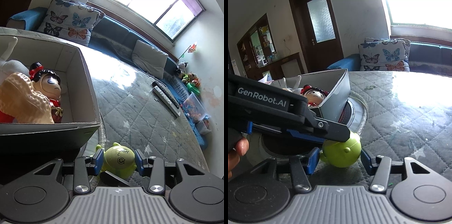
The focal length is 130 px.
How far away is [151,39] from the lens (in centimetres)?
201.3

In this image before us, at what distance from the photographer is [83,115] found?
0.180m

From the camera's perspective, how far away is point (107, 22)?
1.377 m

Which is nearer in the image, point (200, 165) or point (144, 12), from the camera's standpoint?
point (200, 165)

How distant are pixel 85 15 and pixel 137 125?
140.4 cm

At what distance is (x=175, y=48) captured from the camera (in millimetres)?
2381

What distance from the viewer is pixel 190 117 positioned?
155.7 centimetres

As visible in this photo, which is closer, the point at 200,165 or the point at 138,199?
the point at 138,199

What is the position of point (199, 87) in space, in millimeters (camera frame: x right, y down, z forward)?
(1486, -459, 1794)

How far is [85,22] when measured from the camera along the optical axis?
1143 mm

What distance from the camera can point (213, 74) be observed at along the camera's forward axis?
1.560 meters

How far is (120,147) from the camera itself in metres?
0.158

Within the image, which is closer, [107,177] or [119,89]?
[107,177]

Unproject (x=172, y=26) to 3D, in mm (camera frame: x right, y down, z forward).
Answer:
(1326, -1976, 2187)

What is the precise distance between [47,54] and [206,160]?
211.1 centimetres

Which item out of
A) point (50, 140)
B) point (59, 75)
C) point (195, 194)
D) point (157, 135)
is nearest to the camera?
point (195, 194)

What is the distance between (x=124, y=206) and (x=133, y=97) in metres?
0.344

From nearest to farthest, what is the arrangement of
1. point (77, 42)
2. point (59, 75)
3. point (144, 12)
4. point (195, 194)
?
1. point (195, 194)
2. point (59, 75)
3. point (77, 42)
4. point (144, 12)

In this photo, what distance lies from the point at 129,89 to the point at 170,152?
0.725ft

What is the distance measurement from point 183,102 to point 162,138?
1701 mm

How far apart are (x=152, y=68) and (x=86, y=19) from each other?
3.791 feet

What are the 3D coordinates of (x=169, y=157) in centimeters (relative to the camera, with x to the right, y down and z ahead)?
(14.8, 11.5, 29.0)

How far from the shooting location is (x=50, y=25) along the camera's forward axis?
99.9cm
